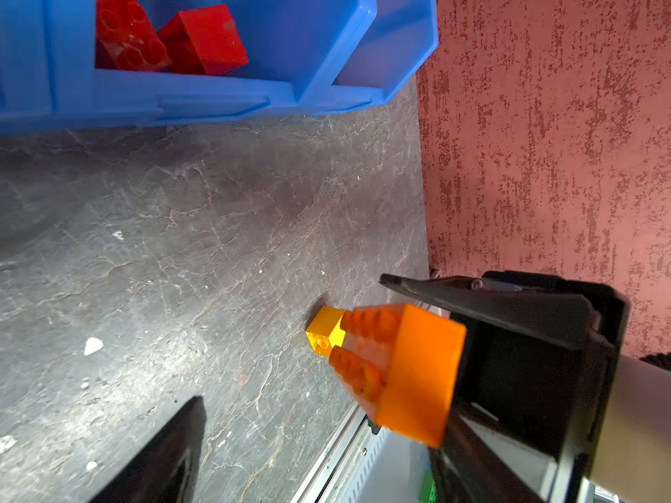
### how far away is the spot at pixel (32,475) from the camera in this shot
It's roughly 12.9 cm from the lens.

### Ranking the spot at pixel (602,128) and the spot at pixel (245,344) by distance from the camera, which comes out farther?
The spot at pixel (602,128) is the farther one.

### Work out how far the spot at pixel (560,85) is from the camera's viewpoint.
Depth: 51.3 cm.

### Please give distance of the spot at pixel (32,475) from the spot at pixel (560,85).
roughly 75.4 cm

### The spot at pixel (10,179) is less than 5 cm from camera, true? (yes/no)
no

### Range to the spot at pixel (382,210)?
45.8 cm from the camera.

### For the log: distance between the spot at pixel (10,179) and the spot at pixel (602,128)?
Roughly 72.6 cm in a straight line.

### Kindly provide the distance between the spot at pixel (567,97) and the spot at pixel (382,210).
approx 37.5 cm

